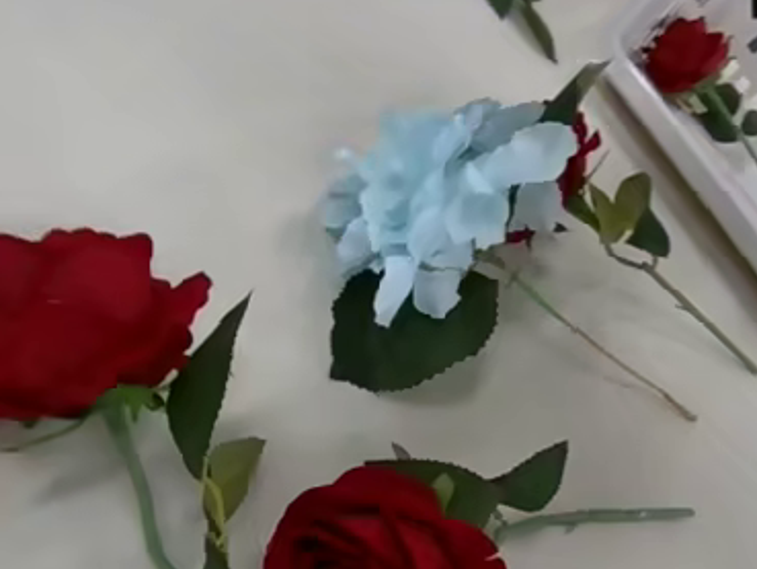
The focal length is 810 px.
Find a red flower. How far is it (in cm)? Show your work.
Position in the image: (682, 56)
Edge pixels: (663, 30), (706, 80)
Size in pixels = √((706 - 663)² + (80 - 30)²) = 66 px
Actual size ≈ 6.4 cm
Distance from the camera = focal length · actual size / size in pixels = 810 · 6.4 / 66 = 78.5 cm
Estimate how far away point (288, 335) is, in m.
0.405
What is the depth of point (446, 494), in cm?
35.5
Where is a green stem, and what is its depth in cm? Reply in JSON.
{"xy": [708, 93], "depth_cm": 81.1}
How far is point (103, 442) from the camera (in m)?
0.324
